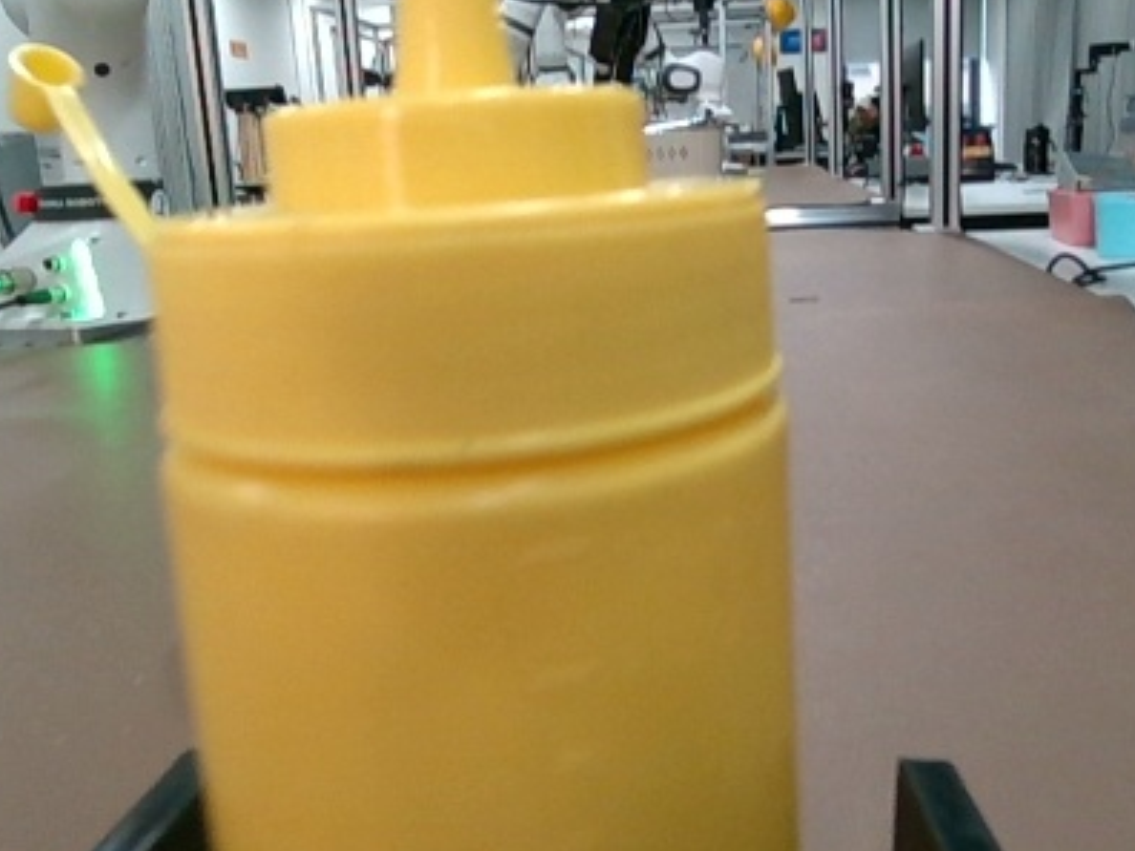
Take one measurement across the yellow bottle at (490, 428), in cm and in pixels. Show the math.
Physical span ≈ 5.4 cm
Endpoints: (171, 446), (784, 412)
Span in pixels = sqrt((784 - 171)^2 + (446 - 412)^2) = 614 px
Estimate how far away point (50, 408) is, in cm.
78.7
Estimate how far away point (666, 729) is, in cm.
9.6
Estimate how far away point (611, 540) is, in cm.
9.0
